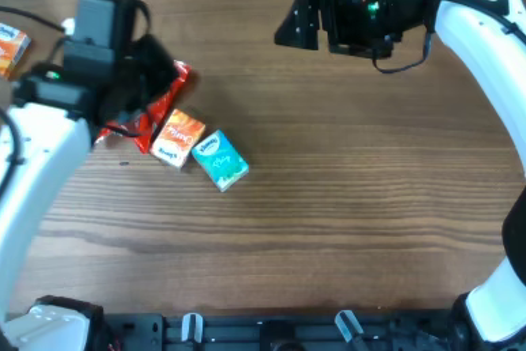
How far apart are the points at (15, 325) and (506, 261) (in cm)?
45.6
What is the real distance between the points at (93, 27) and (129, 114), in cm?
16.3
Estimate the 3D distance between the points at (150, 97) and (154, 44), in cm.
6.1
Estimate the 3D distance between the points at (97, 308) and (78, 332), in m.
0.06
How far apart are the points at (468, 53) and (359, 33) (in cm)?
17.6
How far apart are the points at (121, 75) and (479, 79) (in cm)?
34.6
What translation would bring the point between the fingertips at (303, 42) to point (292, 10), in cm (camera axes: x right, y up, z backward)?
-1.9, 3.0, 7.3
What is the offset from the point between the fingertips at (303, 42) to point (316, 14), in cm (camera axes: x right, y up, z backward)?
0.5, 2.2, 9.5
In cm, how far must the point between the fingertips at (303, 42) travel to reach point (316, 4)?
9.8
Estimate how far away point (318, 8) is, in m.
0.70
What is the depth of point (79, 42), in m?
0.59
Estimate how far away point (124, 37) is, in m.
0.62
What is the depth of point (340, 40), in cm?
68.0
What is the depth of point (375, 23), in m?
0.68
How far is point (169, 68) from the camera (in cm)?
70.7
